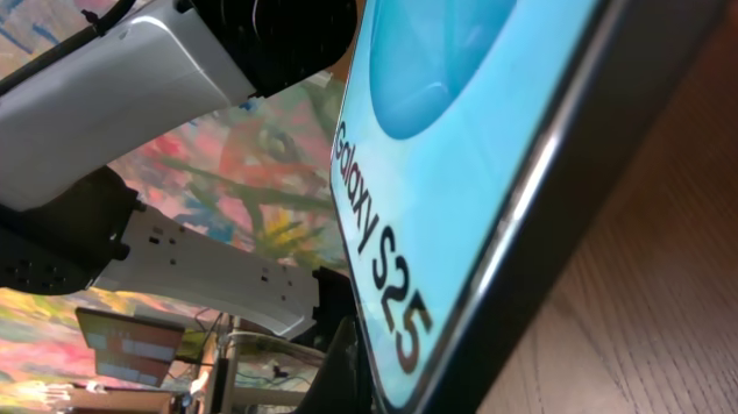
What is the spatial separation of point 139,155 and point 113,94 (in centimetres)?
95.9

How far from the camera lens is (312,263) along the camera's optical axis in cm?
152.7

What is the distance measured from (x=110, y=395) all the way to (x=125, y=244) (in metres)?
3.62

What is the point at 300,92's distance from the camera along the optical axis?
881 millimetres

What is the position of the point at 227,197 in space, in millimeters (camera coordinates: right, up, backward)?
(-437, 31, -1162)

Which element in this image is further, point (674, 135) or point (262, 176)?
point (262, 176)

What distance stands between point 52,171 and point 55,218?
0.06 metres

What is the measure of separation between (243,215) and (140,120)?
3.570 ft

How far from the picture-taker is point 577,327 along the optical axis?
0.31 m

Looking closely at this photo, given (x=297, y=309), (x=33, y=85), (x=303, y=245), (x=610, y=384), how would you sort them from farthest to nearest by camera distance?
(x=303, y=245) > (x=297, y=309) > (x=610, y=384) > (x=33, y=85)

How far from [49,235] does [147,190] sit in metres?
0.98

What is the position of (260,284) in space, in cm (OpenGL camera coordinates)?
(-10.5, -7.5, -36.3)

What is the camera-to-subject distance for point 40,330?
6.510ft

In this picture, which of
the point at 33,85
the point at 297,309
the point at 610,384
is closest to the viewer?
the point at 33,85

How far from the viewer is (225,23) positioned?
16.4 cm

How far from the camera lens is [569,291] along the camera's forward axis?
32.6 cm

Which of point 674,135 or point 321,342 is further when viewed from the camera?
point 321,342

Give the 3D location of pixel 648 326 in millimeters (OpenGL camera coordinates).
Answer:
(198, -84, -267)

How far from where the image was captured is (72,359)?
92.71 inches

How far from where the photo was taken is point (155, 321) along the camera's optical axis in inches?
58.40

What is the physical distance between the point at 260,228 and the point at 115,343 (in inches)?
36.45

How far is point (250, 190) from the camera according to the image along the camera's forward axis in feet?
3.75
